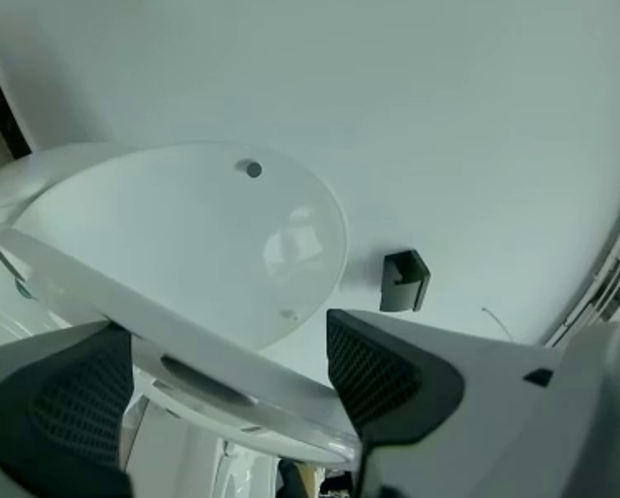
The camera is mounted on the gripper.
I need to know which is nearer the camera, the surface at (266, 34) or the surface at (337, 123).
(A) the surface at (337, 123)
(B) the surface at (266, 34)
Answer:
(B) the surface at (266, 34)
how far the surface at (266, 34) from the surface at (373, 216)
(A) 226 mm
(B) 465 mm
(C) 324 mm
Answer:
(B) 465 mm
Is the camera closer to the surface at (108, 14) than to the surface at (373, 216)?
(A) No
(B) Yes
Answer:
(B) Yes
The surface at (251, 40) is how far from the camera?
(A) 533 mm
(B) 828 mm
(C) 343 mm
Answer:
(C) 343 mm
From this vantage point, how far off is the surface at (372, 128)?
(A) 2091 mm
(B) 1007 mm
(C) 485 mm
(D) 4341 mm
Answer:
(C) 485 mm
What's the distance to the surface at (445, 125) from the camera position?
(A) 495 mm
(B) 258 mm
Answer:
(A) 495 mm
